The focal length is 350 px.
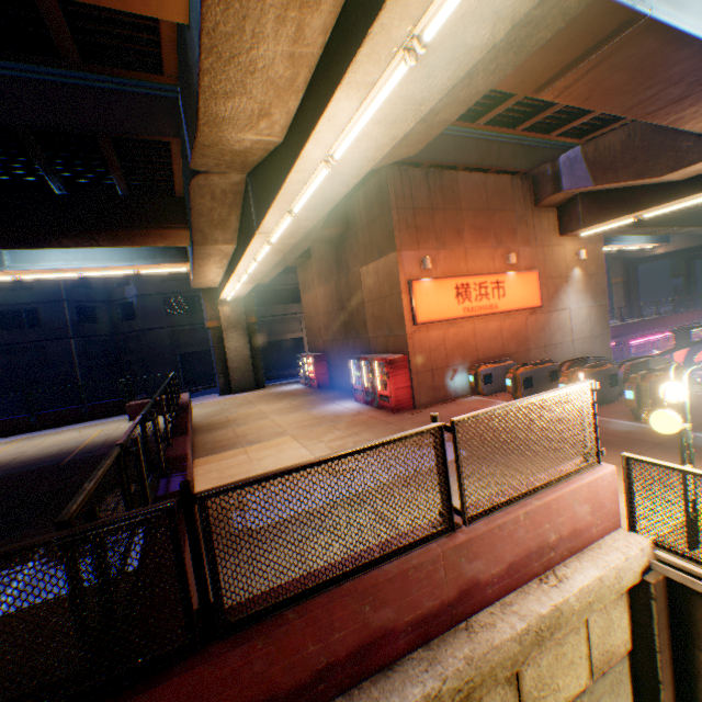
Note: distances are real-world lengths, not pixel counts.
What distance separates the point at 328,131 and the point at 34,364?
111ft

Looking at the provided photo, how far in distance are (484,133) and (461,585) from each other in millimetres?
16252

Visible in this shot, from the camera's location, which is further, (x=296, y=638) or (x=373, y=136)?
(x=373, y=136)

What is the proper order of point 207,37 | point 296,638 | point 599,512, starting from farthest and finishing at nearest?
point 599,512 > point 207,37 > point 296,638

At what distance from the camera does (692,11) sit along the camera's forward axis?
6.27m

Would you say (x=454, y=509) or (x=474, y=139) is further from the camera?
(x=474, y=139)

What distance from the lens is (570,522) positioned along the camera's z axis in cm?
444

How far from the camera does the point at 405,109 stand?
4.88 m

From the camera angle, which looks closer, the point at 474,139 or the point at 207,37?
the point at 207,37

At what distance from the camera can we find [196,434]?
13.6 meters

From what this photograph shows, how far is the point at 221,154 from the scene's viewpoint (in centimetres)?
721

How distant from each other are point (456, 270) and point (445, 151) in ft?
15.1

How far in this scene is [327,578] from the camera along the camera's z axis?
3.15 meters

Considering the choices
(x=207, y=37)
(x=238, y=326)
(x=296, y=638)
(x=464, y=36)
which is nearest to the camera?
(x=296, y=638)

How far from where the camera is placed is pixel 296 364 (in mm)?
39875

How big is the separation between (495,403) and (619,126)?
37.2ft

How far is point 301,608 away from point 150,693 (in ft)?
3.79

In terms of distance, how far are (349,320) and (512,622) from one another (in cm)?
1432

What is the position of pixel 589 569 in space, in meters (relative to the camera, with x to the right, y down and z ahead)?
(2.84, 2.60, 4.18)

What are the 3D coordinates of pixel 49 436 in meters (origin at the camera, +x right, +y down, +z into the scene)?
(-14.85, 4.19, 17.31)

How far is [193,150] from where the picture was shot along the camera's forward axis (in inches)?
272

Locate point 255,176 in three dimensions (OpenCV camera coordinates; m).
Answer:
(-2.39, -4.36, 8.75)

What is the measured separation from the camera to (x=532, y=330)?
15.6 m
